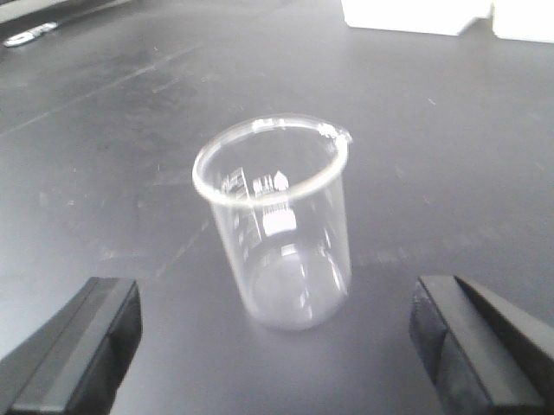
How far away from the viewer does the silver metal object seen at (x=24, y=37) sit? 67.1 cm
